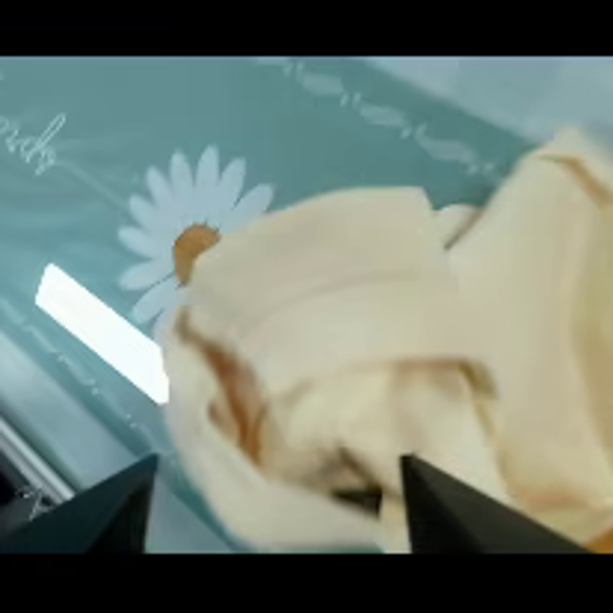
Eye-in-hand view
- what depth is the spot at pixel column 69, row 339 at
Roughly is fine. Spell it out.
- Forty-five centimetres.
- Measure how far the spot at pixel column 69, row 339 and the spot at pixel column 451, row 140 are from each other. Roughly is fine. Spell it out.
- Twenty-eight centimetres.
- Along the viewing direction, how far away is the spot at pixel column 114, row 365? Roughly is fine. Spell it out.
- Forty-three centimetres.
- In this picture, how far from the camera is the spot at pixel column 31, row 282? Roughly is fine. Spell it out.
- Forty-six centimetres.
